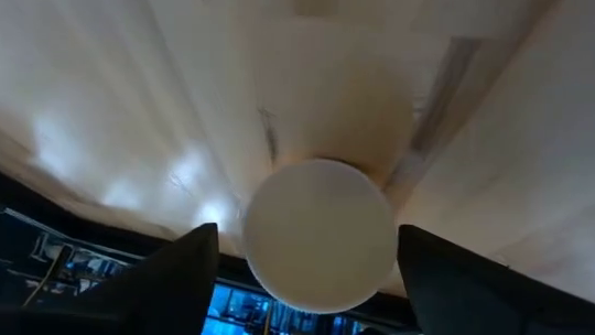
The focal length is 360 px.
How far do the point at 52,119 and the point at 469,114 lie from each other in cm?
14.1

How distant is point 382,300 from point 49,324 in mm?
285

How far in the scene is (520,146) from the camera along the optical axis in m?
0.084

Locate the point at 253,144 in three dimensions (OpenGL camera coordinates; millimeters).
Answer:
(-14, 7, -113)

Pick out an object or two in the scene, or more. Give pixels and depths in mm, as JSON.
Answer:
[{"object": "white cap", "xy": [320, 234], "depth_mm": 100}]

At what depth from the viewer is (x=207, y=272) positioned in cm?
9.0

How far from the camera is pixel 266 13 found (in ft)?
0.218

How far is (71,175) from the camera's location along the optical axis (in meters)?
0.195

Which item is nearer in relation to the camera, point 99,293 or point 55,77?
point 99,293

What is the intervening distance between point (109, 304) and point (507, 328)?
7.0 centimetres

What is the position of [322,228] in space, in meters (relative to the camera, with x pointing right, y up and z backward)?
(0.007, -0.017, -0.101)

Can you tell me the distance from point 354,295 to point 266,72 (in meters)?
0.062

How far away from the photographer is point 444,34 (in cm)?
6.2

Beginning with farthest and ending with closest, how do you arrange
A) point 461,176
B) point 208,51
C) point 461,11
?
point 461,176 > point 208,51 > point 461,11

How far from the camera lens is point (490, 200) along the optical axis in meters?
0.110

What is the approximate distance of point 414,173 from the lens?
4.17 inches

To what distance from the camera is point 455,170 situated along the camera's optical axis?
0.327 ft

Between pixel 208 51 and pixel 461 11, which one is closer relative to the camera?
pixel 461 11
